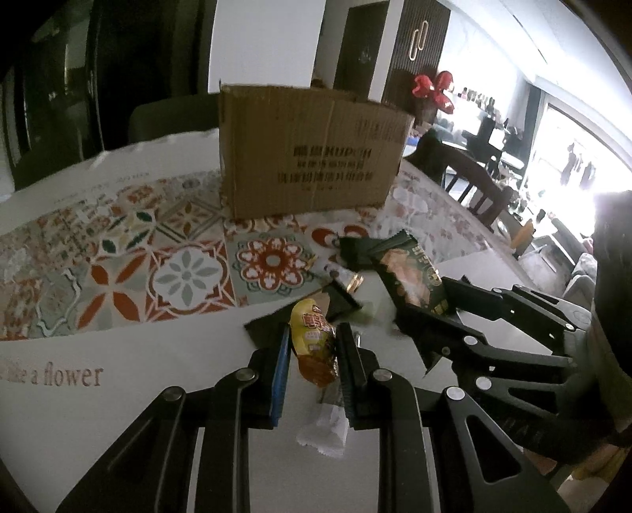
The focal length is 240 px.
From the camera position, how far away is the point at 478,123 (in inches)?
96.93

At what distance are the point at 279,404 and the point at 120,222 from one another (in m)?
0.33

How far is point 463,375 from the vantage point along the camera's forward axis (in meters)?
0.08

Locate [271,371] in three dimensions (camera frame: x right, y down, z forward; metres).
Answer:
(-0.015, 0.037, 0.080)

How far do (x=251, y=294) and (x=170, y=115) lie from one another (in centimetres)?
64.4

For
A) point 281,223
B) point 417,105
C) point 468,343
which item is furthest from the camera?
point 417,105

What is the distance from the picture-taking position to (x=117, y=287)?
18.9 centimetres

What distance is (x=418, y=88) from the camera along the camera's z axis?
6.218 feet

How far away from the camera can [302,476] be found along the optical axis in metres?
0.12

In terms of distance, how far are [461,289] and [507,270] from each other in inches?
11.22

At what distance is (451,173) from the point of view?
0.62 metres

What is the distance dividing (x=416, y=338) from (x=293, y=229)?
0.20 metres

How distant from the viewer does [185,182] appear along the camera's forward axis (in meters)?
0.34

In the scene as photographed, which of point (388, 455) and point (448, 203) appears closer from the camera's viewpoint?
point (388, 455)

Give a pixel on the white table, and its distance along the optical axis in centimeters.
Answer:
[135, 368], 14.4 centimeters

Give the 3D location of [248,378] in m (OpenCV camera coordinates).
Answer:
(-0.022, 0.037, 0.074)

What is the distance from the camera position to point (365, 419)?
0.06 metres

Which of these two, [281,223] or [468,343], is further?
[281,223]
